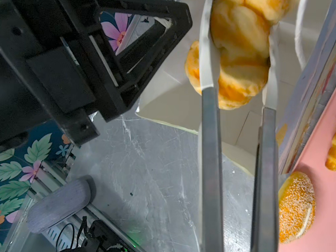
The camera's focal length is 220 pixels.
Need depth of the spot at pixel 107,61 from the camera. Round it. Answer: 15 centimetres
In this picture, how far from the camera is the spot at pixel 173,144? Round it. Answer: 48 centimetres
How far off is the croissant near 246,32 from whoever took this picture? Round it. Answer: 13 centimetres
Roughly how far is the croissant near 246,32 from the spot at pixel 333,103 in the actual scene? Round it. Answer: 30 centimetres
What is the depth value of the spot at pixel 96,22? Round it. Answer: 14 centimetres
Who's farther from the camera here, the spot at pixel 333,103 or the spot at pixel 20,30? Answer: the spot at pixel 333,103
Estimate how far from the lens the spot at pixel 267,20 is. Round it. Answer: 13 centimetres
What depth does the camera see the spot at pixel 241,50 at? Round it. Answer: 13 centimetres
